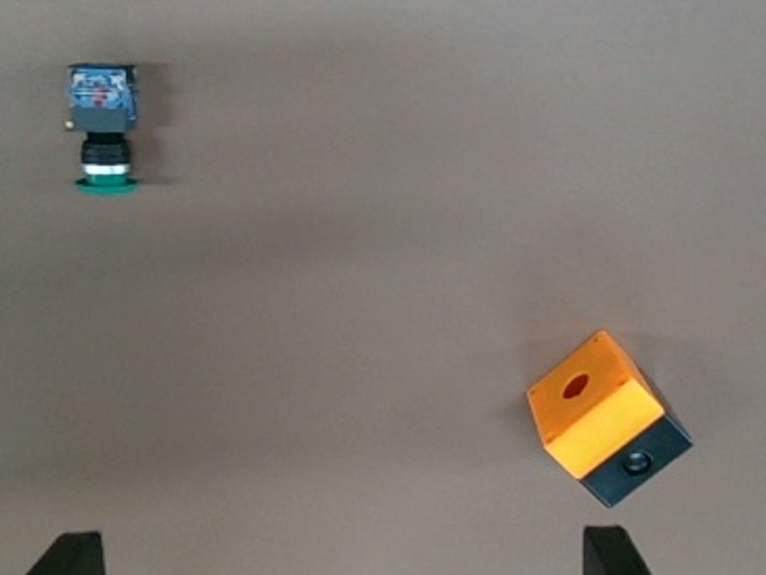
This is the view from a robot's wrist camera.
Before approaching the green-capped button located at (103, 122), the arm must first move 162 mm left and 96 mm up.
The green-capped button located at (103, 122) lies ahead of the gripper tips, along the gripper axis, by 333 mm.
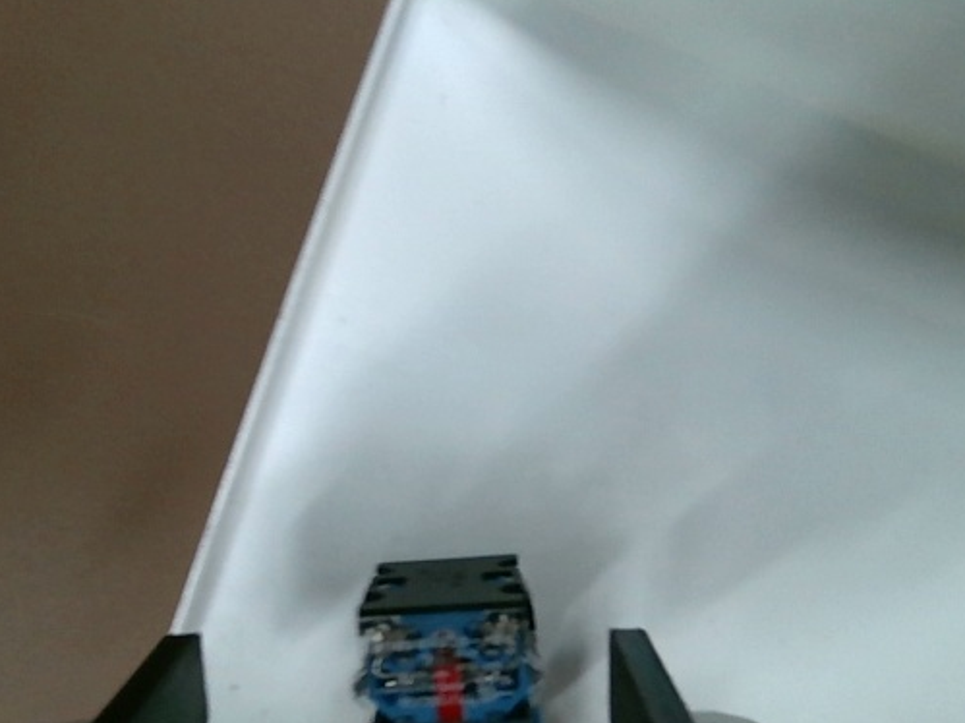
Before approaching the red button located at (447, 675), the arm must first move 9 mm right and 7 mm down.
